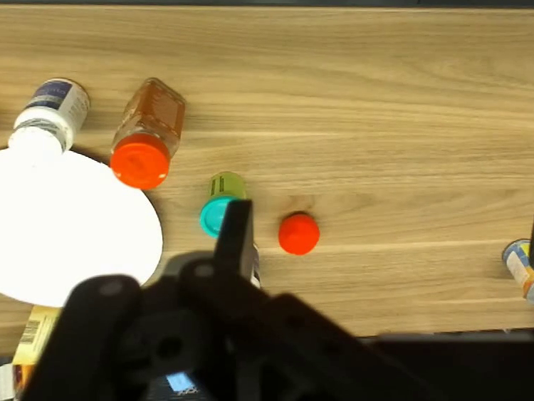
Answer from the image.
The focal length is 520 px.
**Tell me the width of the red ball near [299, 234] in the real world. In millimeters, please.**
That'd be about 45 millimeters.

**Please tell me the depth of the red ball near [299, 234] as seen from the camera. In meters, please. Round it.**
0.55 meters or so.

